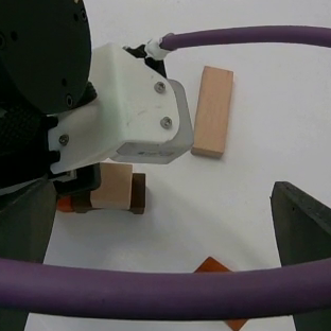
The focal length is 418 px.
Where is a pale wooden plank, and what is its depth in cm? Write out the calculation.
Pixel: (211, 110)
Edge pixels: (196, 110), (229, 114)
Apparent size = sqrt((229 - 196)^2 + (114 - 110)^2) = 33 px
Physical size: about 3.1 cm
Distance = focal length * physical size / apparent size = 418 * 3.1 / 33 = 39.3 cm
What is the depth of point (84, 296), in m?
0.060
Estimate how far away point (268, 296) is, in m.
0.061
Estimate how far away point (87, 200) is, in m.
0.335
